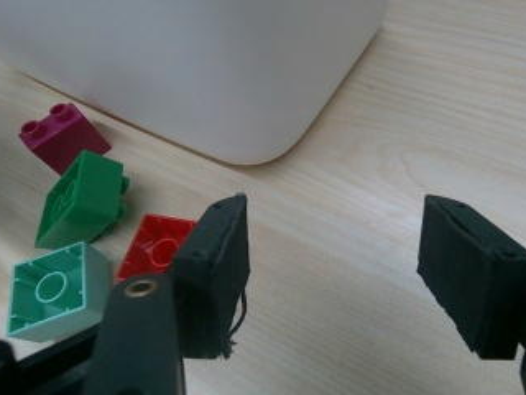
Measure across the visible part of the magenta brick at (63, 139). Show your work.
Actual span ≈ 3.1 cm
Endpoints: (42, 159), (86, 119)
Span in the image = √((86 − 42)² + (159 − 119)²) = 59 px
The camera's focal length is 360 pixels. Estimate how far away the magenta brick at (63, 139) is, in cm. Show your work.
Depth = focal length × actual span ÷ span in the image = 360 × 3.1 ÷ 59 = 18.9 cm
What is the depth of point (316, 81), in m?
0.175
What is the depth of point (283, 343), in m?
0.150
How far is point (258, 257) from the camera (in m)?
0.171
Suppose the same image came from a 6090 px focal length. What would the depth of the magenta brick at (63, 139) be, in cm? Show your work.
Depth = focal length × actual span ÷ span in the image = 6090 × 3.1 ÷ 59 = 320.0 cm
